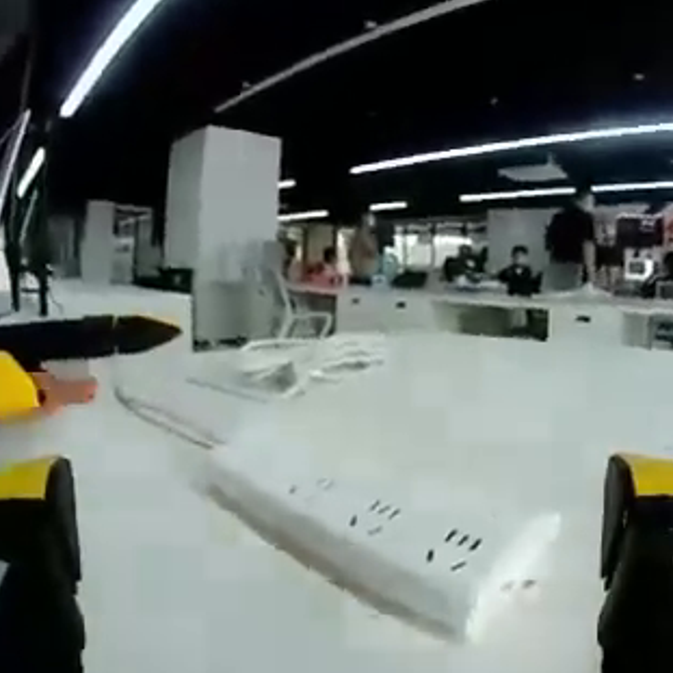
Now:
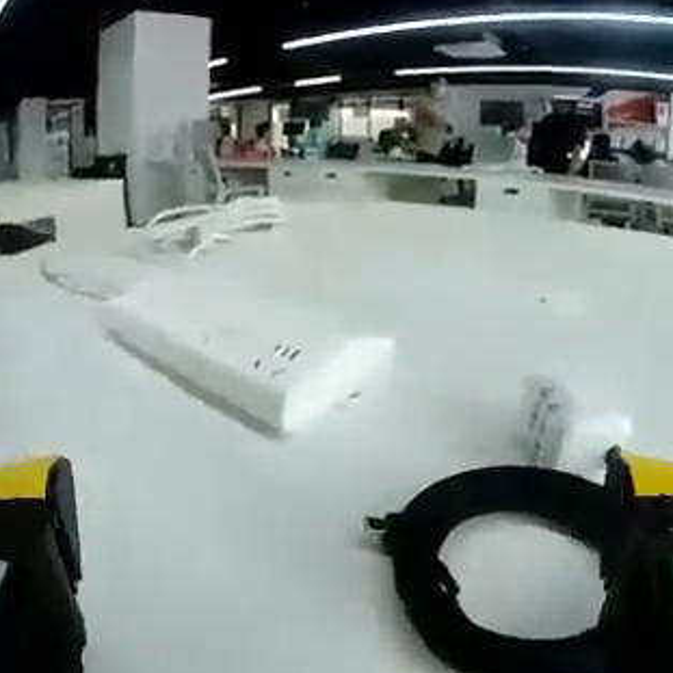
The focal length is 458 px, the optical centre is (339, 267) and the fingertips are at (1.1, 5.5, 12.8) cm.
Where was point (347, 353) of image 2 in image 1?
[522, 539]
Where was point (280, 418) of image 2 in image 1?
[460, 621]
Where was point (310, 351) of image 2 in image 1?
[490, 539]
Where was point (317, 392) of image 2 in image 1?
[495, 586]
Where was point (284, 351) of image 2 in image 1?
[461, 540]
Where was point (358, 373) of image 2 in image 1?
[532, 560]
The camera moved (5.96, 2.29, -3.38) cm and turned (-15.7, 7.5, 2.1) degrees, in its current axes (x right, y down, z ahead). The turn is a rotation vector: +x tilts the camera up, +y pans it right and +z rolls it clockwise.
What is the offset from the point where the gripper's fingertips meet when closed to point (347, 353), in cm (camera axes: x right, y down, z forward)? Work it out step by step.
Match in image 1: (522, 539)
Lens distortion: too large to triangulate
Estimated depth ≈ 23.9 cm
Right of the camera = (x - centre x) * depth / focal length = (347 - 339) * 23.9 / 458 = 0.4 cm
Down from the camera = (y - centre y) * depth / focal length = (353 - 267) * 23.9 / 458 = 4.5 cm
From the fingertips = (right, down, depth) - fingertips = (0.4, 4.5, 23.9) - (1.1, 5.5, 12.8) = (-0.7, -1.0, 11.1) cm
Between the fingers? no
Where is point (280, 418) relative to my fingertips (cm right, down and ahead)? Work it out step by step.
Match in image 1: (460, 621)
Lens distortion: too large to triangulate
Estimated depth ≈ 20.7 cm
Right of the camera ≈ -2.8 cm
Down from the camera ≈ 7.2 cm
From the fingertips = (right, down, depth) - fingertips = (-2.8, 7.2, 20.7) - (1.1, 5.5, 12.8) = (-3.9, 1.7, 7.9) cm
Between the fingers? no
